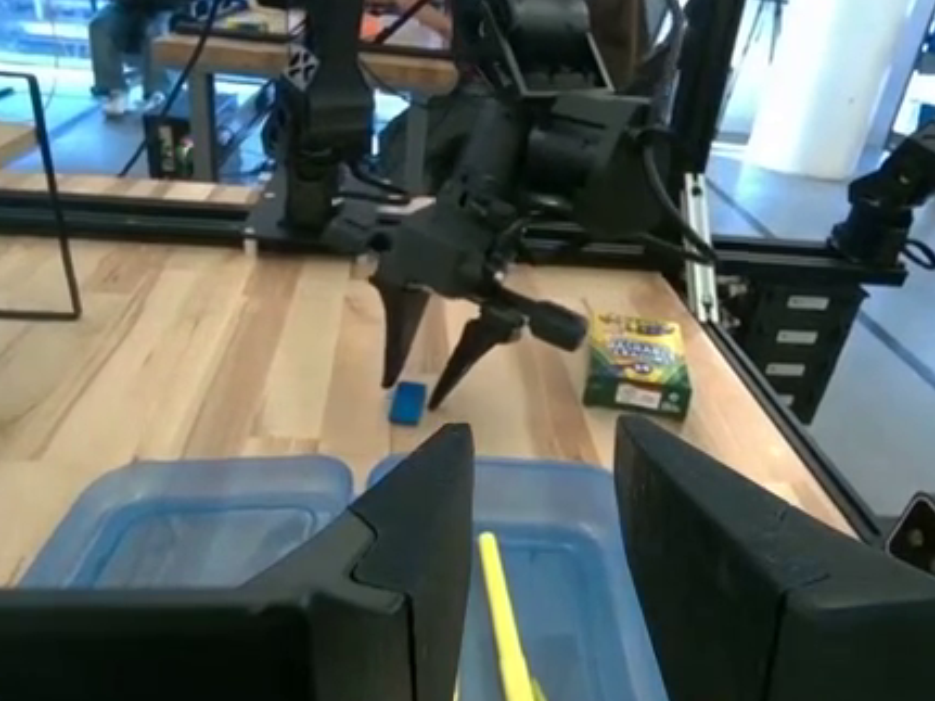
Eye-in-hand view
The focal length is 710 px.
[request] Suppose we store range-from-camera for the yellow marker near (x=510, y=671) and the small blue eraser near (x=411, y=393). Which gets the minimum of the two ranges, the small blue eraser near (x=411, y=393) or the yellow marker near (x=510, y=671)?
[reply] the yellow marker
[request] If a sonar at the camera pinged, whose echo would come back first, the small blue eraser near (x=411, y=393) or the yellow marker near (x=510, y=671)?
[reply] the yellow marker
